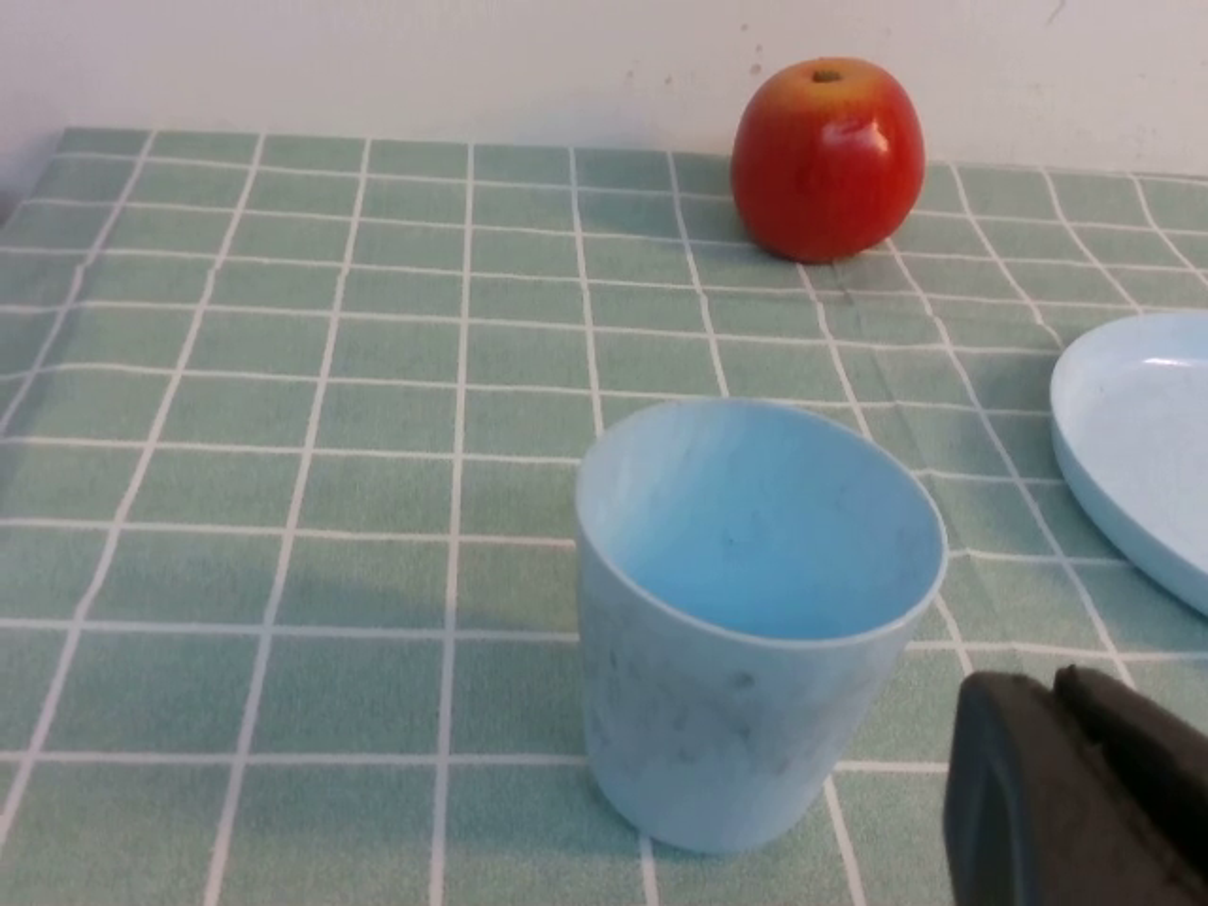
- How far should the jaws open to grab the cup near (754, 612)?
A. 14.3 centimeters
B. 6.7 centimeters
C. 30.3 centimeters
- B
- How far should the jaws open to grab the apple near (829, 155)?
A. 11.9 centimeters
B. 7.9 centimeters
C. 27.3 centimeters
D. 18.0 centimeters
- B
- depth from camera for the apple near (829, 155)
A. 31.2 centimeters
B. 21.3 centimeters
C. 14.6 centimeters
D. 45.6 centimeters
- D
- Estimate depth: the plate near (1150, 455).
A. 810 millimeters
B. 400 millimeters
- B
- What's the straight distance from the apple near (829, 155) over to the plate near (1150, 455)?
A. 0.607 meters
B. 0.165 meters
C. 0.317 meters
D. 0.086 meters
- B
